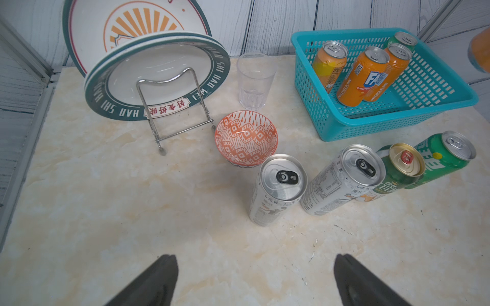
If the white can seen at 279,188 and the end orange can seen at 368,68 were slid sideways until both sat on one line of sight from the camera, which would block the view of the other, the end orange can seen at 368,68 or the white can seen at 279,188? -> The white can.
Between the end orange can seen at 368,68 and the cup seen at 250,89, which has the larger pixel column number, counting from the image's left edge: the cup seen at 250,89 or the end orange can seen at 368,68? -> The end orange can.
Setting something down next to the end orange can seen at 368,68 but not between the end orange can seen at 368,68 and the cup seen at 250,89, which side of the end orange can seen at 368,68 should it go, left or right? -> Right.
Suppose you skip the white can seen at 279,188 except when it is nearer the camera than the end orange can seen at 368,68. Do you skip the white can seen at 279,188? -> No.
